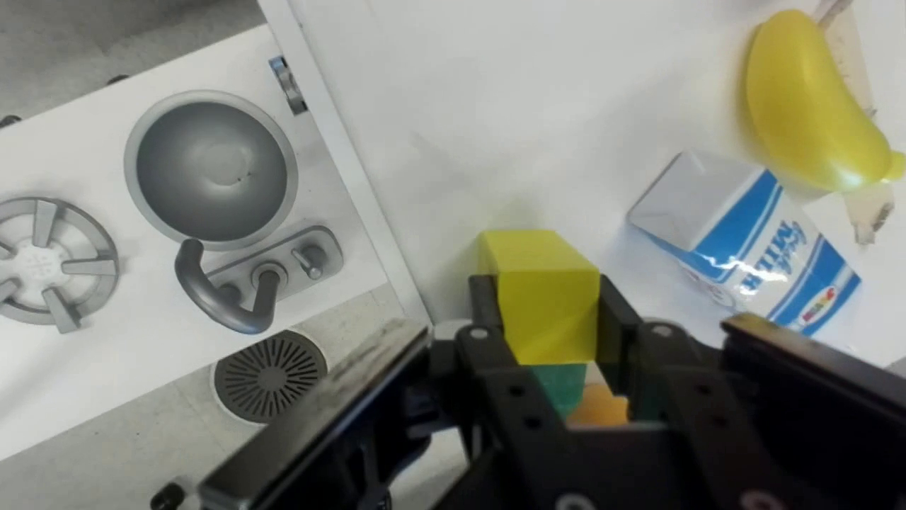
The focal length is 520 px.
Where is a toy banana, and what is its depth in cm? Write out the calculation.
Position in the image: (807, 103)
Endpoints: (750, 36), (850, 189)
Size in pixels = sqrt((850 - 750)^2 + (189 - 36)^2) = 183 px
Actual size ≈ 7.5 cm
Depth = focal length * actual size / size in pixels = 520 * 7.5 / 183 = 21.3 cm
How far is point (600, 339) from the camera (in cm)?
15.5
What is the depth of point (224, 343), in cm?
59.0
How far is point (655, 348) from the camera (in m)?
0.12
